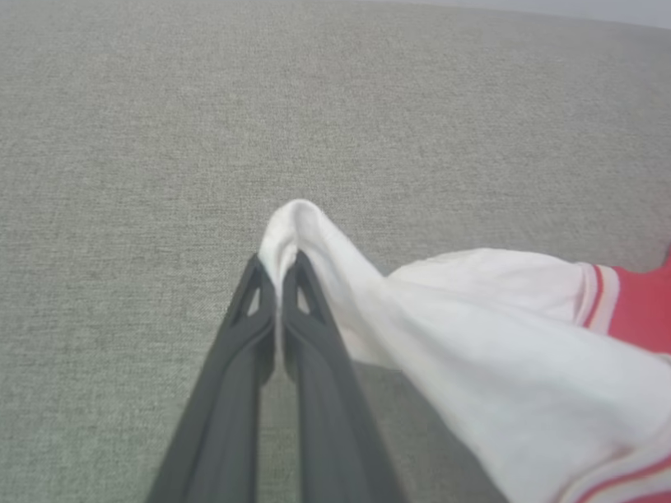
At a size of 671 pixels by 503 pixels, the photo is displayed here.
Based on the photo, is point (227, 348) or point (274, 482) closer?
point (227, 348)

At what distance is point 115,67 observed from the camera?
247 millimetres

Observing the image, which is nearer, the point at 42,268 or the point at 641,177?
the point at 42,268

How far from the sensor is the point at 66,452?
0.413ft

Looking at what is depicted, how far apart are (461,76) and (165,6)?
256 millimetres

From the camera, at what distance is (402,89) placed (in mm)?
265

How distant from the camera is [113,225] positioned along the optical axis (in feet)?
0.56

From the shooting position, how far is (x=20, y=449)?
0.12m

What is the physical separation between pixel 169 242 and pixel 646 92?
0.35 m

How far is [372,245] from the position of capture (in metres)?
0.19

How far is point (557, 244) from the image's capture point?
20.4cm

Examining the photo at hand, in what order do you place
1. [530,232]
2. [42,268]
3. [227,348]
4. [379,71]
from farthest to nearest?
[379,71], [530,232], [42,268], [227,348]

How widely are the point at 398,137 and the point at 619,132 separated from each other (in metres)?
0.15

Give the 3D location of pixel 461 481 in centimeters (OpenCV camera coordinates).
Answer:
(4.3, 7.9, 14.4)

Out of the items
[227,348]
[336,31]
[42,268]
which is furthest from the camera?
[336,31]

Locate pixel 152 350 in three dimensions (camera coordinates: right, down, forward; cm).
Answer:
(-6.9, 3.7, 14.7)

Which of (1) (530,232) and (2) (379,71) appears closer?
(1) (530,232)

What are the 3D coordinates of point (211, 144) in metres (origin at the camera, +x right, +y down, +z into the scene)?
(-0.067, -0.059, 0.211)

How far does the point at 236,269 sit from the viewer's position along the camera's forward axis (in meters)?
0.17

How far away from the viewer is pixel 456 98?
0.875 feet

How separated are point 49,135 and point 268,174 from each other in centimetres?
12.4

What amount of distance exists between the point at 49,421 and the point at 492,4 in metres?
0.70

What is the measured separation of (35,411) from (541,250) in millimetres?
220
